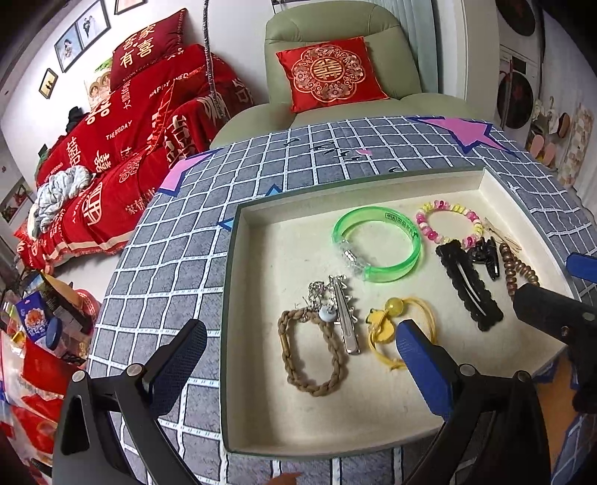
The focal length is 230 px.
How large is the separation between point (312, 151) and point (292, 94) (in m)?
0.73

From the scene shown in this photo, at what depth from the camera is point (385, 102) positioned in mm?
734

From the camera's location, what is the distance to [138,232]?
29.3 centimetres

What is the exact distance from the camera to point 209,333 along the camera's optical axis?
0.18 m

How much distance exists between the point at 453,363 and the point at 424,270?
11.6cm

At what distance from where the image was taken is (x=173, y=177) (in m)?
0.39

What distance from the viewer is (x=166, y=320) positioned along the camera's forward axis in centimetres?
19.1

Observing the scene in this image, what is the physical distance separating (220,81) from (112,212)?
0.96 metres

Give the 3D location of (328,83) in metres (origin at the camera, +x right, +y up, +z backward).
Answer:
(0.113, 0.703, -0.748)

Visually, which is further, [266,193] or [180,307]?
[266,193]

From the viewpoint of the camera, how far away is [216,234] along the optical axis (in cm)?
25.3

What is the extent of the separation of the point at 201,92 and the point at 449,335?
116.1cm

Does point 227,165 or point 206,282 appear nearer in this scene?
point 206,282

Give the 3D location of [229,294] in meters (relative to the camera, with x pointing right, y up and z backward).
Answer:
(-0.053, -0.029, -0.162)

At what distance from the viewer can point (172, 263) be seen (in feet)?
0.78

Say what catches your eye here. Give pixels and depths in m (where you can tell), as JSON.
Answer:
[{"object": "yellow cord tie", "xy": [410, 317]}, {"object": "braided cord bracelet", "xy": [310, 354]}, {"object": "silver clip", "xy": [345, 317], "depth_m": 0.154}]

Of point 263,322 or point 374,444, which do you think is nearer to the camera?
point 374,444

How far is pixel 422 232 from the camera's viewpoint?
0.627 ft
